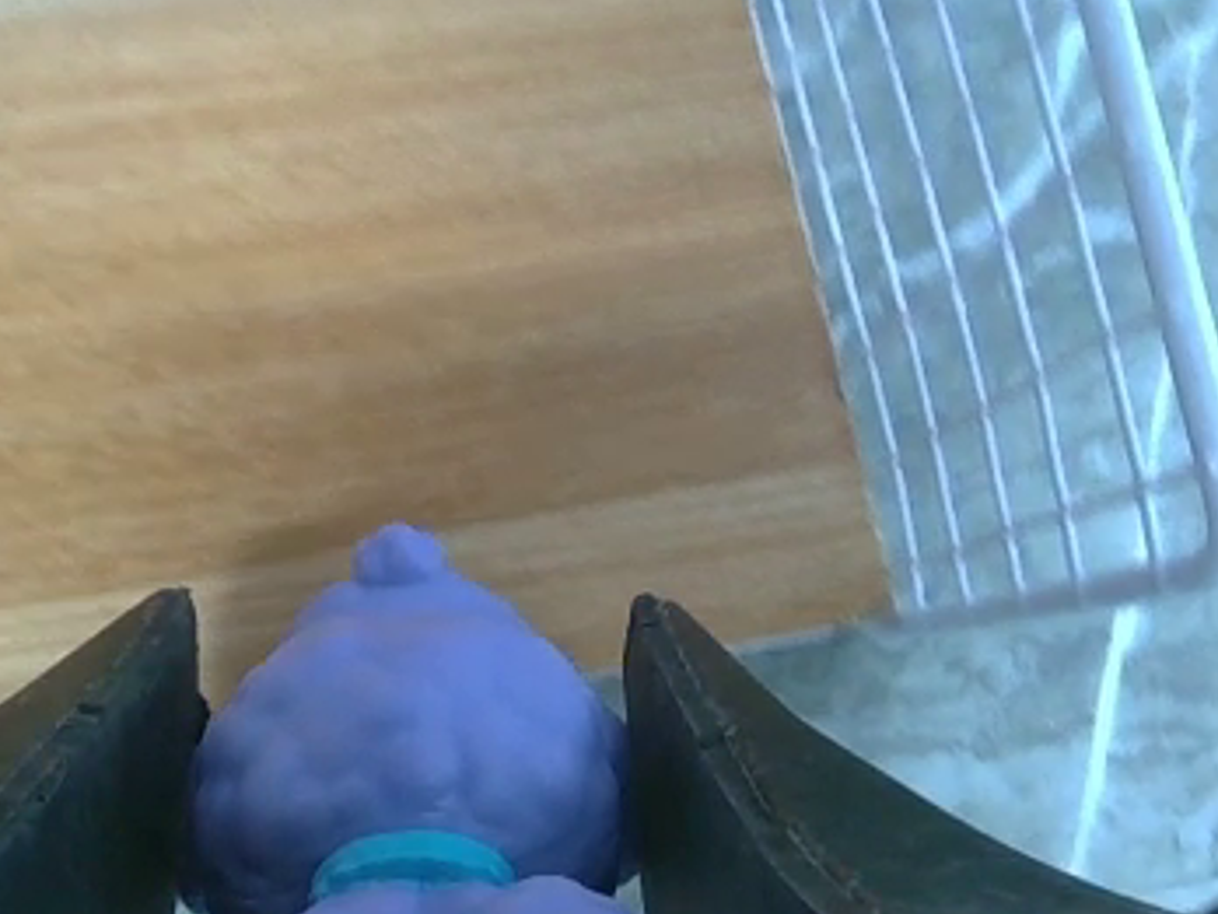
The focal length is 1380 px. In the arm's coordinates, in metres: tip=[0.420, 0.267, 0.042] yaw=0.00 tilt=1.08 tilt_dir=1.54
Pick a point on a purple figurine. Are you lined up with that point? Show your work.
Purple figurine: at (407, 782)
Spot straight below the gripper: (412, 632)
Offset right in the image ≈ -0.001 m
Offset up in the image ≈ -0.015 m
Image right, in the arm's axes = (cos(yaw), sin(yaw)) = (cos(0.00), sin(0.00)) = (1.000, 0.000)
Image up, in the arm's axes = (-sin(yaw), cos(yaw)) = (0.000, 1.000)
Move = offset right × image right + offset up × image up = -0.001 × (1.000, 0.000) + (-0.015) × (0.000, 1.000) = (-0.001, -0.015) m
New position = tip + move = (0.420, 0.267) + (-0.001, -0.015) = (0.419, 0.252) m
Distance to move = √((-0.001)² + (-0.015)²) = 0.015 m
Lined up (within 0.02 m)? 0.015 < 0.02, so yes
